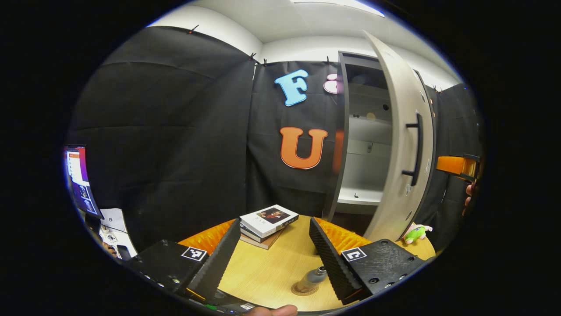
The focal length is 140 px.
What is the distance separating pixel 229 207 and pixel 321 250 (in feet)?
3.036

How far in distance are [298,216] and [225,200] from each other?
0.511m

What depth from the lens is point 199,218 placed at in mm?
725

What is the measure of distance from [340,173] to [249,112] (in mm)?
814

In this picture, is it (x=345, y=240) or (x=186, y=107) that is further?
(x=186, y=107)

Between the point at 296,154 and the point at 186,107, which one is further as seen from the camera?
the point at 296,154

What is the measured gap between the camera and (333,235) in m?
0.103

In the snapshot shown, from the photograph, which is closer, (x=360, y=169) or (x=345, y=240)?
(x=345, y=240)

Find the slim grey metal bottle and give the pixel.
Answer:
(314, 277)

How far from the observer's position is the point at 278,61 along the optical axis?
881 mm

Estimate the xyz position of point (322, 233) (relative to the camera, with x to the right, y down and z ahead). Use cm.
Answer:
(4.1, 7.7, 11.0)

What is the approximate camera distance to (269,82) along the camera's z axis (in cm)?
90.9

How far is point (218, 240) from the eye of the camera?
0.306ft

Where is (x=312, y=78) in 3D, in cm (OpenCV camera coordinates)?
(24.4, -66.2, 82.4)

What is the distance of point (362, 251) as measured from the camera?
6.2cm

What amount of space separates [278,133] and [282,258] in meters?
0.796

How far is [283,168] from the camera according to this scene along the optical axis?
2.929 feet

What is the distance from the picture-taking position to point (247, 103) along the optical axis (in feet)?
2.919
